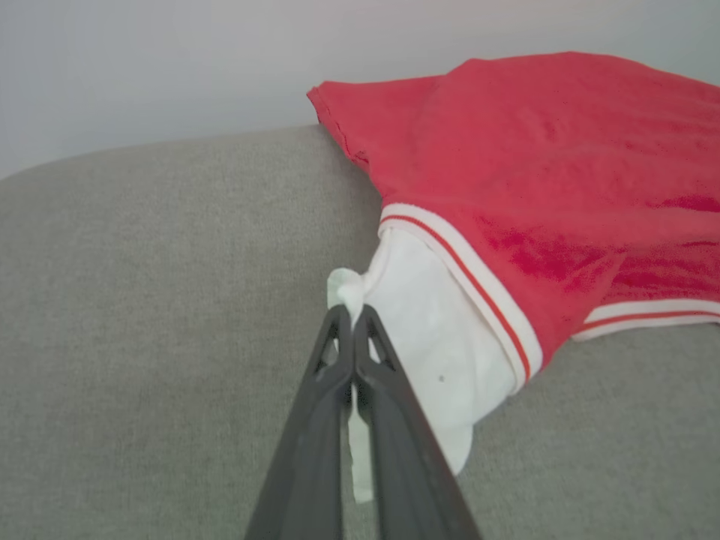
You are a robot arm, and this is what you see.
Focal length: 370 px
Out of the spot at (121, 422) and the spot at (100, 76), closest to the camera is the spot at (121, 422).
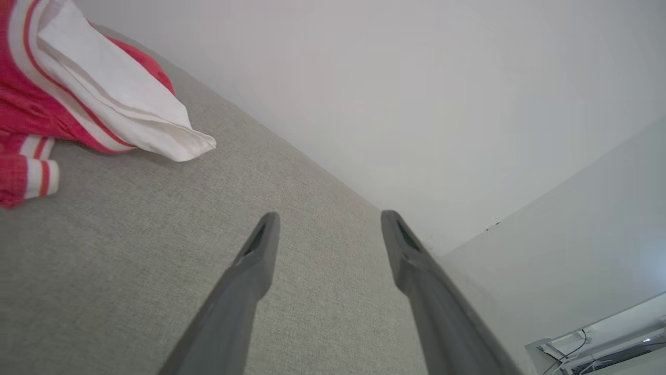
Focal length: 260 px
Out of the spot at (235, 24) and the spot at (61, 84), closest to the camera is the spot at (61, 84).
